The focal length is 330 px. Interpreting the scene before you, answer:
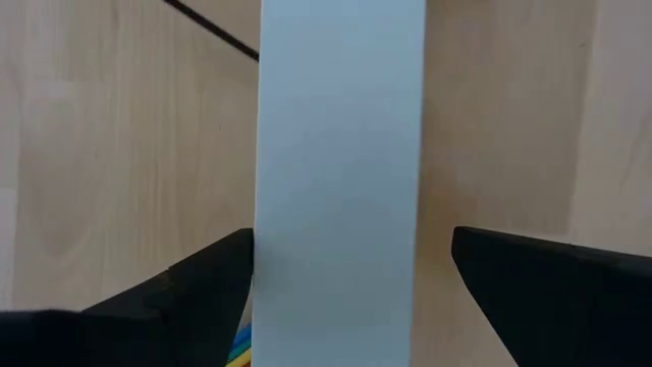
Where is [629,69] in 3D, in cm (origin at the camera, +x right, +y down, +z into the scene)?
(12.9, -5.0, 14.0)

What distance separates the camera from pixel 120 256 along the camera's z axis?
15.2 cm

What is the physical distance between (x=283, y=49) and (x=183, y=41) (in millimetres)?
69

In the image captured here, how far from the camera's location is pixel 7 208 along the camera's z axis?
0.15 metres

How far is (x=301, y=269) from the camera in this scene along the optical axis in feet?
0.34

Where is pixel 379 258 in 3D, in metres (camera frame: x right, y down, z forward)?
(0.016, 0.023, 0.104)

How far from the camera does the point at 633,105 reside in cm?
14.1

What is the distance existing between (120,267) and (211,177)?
6.1 cm

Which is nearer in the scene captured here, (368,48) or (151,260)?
(368,48)

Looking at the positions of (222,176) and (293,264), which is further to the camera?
(222,176)

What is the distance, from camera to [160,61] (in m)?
0.15

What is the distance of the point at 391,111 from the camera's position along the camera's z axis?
10.4cm

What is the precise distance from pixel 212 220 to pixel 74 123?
3.06 inches

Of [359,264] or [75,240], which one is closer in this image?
[359,264]

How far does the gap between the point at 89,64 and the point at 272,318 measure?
0.460 ft

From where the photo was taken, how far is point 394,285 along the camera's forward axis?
0.342 feet

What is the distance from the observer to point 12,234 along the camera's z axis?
6.05 inches

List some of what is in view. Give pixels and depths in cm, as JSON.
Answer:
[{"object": "flat white cover", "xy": [340, 153], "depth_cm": 10.3}]
